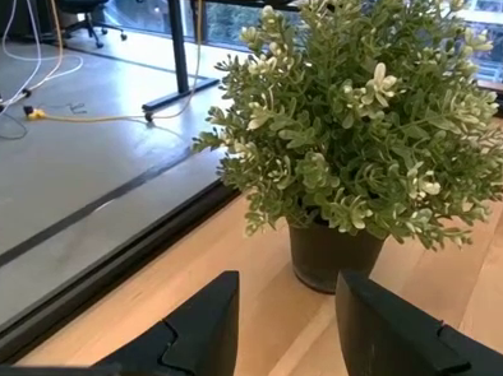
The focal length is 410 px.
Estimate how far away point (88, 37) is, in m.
4.048
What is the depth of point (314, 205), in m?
0.263
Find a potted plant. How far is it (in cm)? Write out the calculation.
Position in the image: (372, 157)
Edge pixels: (222, 178), (476, 85)
Apparent span = sqrt((476 - 222)**2 + (178 - 85)**2) = 270 px
True span ~ 15.1 cm
Depth = focal length * true span / apparent span = 410 * 15.1 / 270 = 22.9 cm
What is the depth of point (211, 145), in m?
0.280
